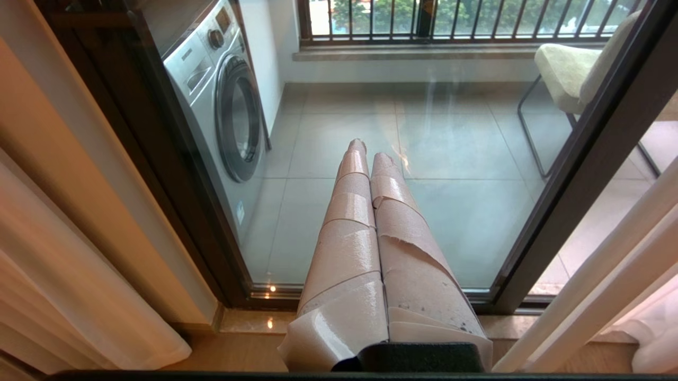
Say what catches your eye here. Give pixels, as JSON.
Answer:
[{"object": "cushioned chair", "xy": [572, 69]}]

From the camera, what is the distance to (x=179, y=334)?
1.137 metres
